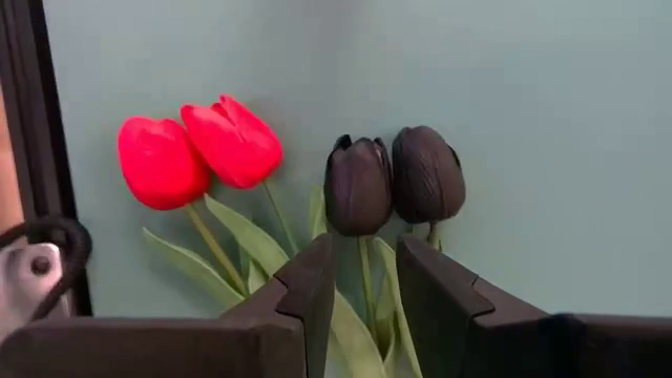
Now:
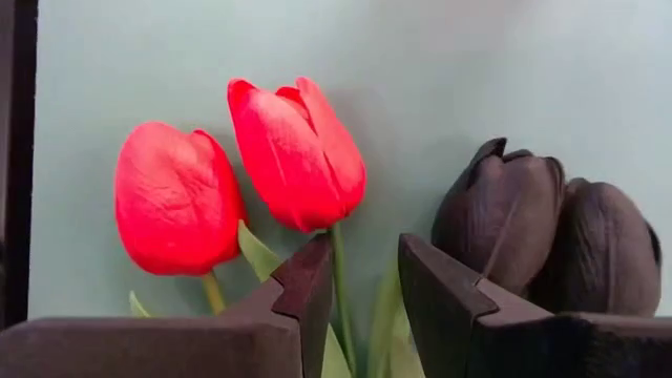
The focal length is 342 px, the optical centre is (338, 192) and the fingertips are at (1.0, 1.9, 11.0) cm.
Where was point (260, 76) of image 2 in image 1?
[204, 91]
